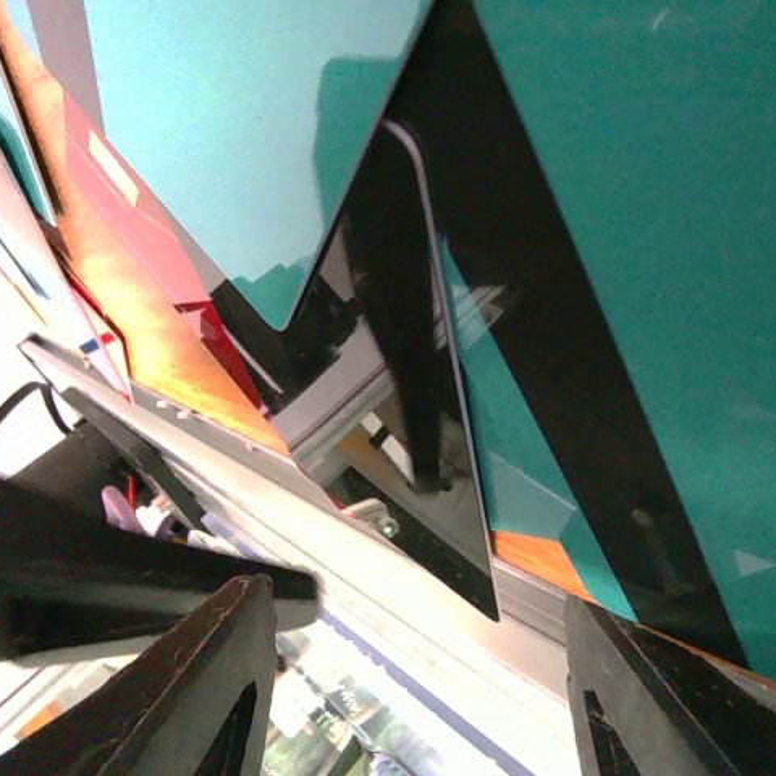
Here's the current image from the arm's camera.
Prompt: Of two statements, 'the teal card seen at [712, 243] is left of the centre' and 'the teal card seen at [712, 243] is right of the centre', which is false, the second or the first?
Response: the first

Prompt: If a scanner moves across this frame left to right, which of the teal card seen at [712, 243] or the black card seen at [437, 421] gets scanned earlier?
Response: the black card

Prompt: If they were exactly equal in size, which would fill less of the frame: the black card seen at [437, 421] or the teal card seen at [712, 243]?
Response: the black card

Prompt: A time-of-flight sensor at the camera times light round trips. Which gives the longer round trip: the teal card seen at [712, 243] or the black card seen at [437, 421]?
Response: the black card

